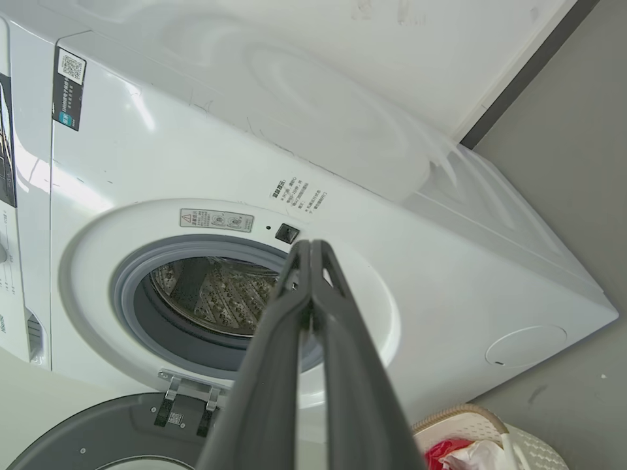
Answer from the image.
Q: Need depth of the spot at pixel (526, 441) from the camera.
A: 39.9 cm
Q: For this image, determine the depth of the spot at pixel (308, 172).
A: 29.8 cm
Q: From the viewpoint of this shot, is the spot at pixel (428, 331) under 60 cm away?
A: Yep
Q: Please report the distance between the lens and the spot at pixel (598, 24).
A: 65.2 cm
Q: camera distance: the spot at pixel (322, 70) less than the spot at pixel (176, 425)?
A: Nope
Q: If I'm looking through this camera, how far away is the spot at pixel (233, 69)?
A: 37.4 cm
